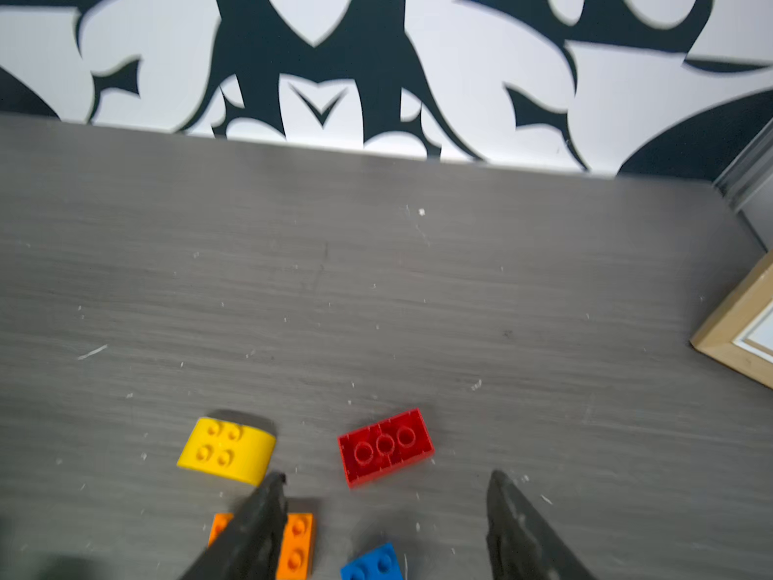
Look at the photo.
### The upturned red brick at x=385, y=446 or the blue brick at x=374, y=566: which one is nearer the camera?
the blue brick

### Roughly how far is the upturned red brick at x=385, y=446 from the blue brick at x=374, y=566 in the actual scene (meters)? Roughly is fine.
around 0.06 m

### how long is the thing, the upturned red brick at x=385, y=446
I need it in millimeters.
around 62 mm

